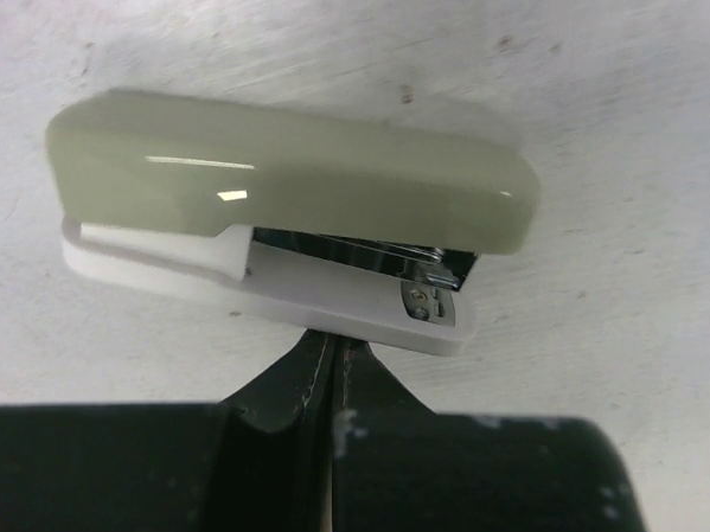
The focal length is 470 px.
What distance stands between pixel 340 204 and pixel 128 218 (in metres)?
0.04

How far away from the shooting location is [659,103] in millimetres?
108

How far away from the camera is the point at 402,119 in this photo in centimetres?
11.2

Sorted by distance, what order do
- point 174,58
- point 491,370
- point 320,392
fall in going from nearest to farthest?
point 320,392 < point 174,58 < point 491,370

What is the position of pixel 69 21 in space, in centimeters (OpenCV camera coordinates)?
(-6.2, -5.3, 10.1)

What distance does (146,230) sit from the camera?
98mm

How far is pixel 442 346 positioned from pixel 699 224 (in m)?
0.08

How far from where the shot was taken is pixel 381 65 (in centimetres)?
10.5

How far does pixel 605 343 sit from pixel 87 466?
0.16 metres

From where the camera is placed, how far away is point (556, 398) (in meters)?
0.17

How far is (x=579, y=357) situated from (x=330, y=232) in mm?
110

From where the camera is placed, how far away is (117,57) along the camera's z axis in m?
0.10

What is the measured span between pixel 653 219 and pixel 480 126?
0.189ft

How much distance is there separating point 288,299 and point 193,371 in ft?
0.26

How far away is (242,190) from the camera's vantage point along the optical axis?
93mm

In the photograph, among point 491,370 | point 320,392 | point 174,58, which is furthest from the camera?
point 491,370

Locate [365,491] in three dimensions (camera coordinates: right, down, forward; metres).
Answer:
(0.001, 0.014, 0.029)

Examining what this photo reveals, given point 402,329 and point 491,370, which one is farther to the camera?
point 491,370

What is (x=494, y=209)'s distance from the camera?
0.311 ft

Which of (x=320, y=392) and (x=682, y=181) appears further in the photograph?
(x=682, y=181)

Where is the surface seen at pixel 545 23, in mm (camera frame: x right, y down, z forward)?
(41, -52, 99)

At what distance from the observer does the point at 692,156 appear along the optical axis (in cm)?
11.6
